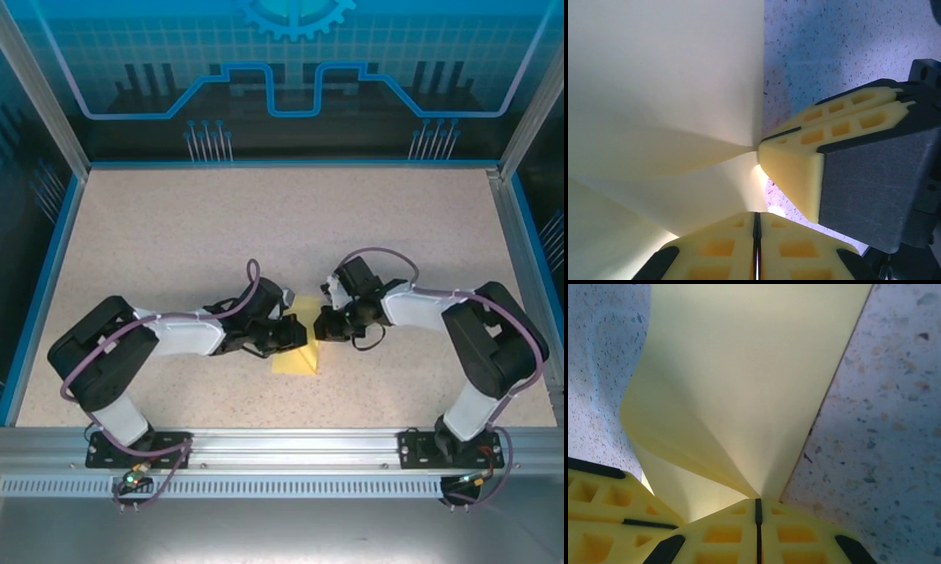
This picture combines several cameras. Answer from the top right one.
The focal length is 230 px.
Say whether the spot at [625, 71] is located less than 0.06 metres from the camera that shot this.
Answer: No.
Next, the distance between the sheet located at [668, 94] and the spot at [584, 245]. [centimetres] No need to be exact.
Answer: 6 centimetres.
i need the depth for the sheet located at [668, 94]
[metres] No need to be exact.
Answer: 0.08 metres.
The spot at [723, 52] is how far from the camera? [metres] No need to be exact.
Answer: 0.10 metres.
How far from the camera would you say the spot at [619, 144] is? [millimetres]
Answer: 76 millimetres.
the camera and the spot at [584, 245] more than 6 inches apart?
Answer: No.
